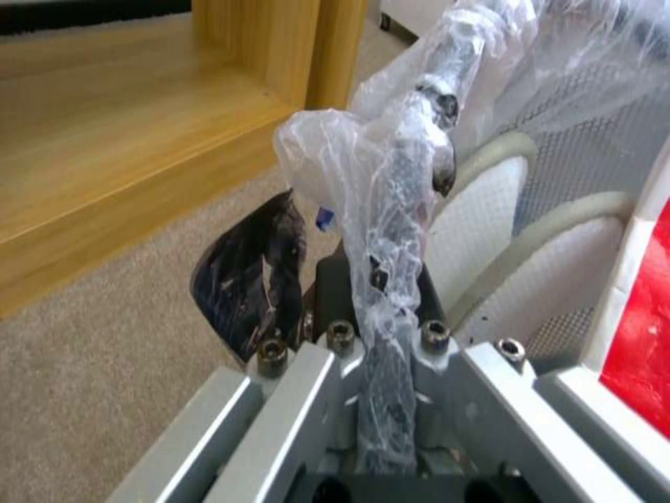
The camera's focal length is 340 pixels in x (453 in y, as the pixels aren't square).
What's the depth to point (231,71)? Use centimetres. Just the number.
72.4
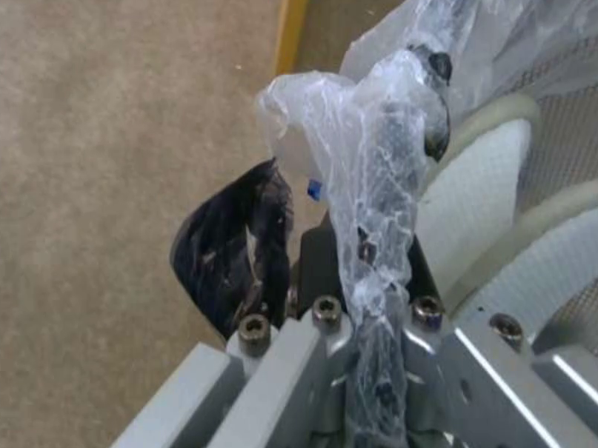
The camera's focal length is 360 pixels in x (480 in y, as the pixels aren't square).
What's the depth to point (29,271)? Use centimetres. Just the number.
36.4
